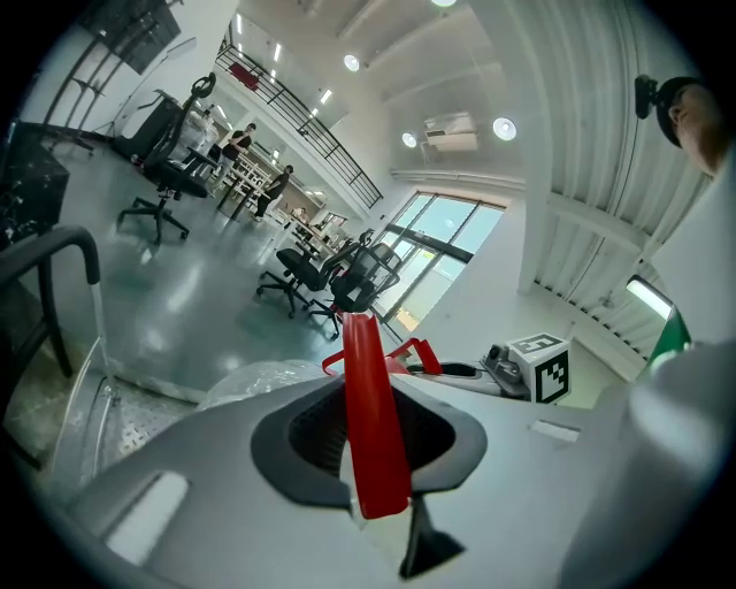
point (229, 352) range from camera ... 0.77 metres.
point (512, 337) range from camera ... 2.33 metres.
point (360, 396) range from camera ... 0.08 metres.
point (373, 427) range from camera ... 0.07 metres.
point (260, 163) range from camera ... 4.37 metres.
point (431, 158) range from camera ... 4.72 metres.
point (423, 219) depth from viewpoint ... 5.12 metres.
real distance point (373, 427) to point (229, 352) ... 1.06 metres.
